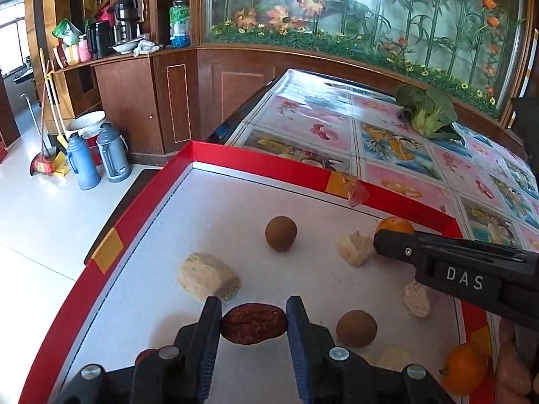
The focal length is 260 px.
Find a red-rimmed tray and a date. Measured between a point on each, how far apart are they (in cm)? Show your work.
Red-rimmed tray: pixel (56, 333), depth ≈ 10.2 cm
Date: pixel (254, 324), depth ≈ 10.9 cm
Difference across the image ≈ 10.4 cm
Depth difference = 10.9 - 10.2 = 0.7 cm
Straight-line distance = √(difference across the image² + depth difference²) = √(10.4² + 0.7²) = 10.4 cm
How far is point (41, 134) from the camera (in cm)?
140.1
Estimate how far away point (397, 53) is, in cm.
89.2
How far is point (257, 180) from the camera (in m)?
0.22
